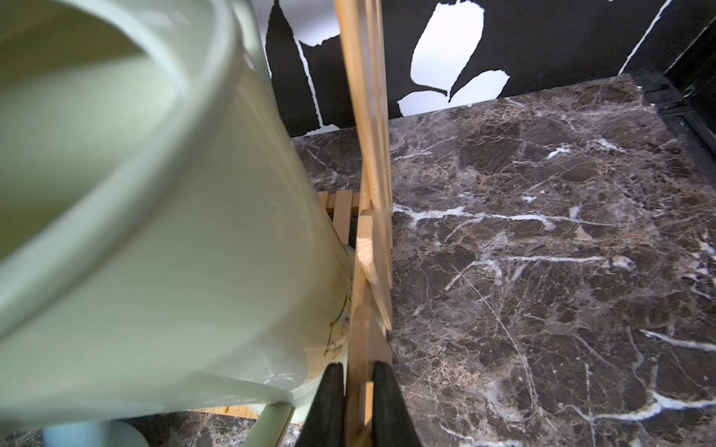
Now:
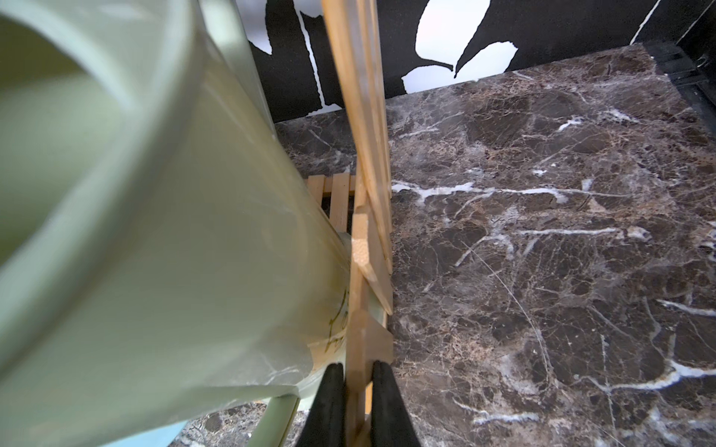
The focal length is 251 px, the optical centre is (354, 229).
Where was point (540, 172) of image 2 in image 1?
[530, 199]
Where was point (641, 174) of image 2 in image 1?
[627, 204]
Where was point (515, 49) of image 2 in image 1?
[507, 77]
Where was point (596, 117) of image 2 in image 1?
[585, 146]
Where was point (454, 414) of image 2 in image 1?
[441, 439]
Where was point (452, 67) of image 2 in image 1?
[446, 92]
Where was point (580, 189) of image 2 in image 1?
[567, 217]
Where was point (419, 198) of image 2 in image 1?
[411, 221]
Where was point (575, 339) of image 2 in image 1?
[560, 367]
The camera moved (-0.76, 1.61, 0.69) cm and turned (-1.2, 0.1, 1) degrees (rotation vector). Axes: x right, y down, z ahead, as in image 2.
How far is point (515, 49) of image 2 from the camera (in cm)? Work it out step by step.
Same point in image 1: (507, 77)
Lens distortion: small, but non-square pixels can throw off triangulation
Depth ~ 31.0 cm
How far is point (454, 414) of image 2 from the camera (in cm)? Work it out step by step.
Same point in image 1: (441, 439)
Lens distortion: small, but non-square pixels can throw off triangulation
Depth ~ 20.2 cm
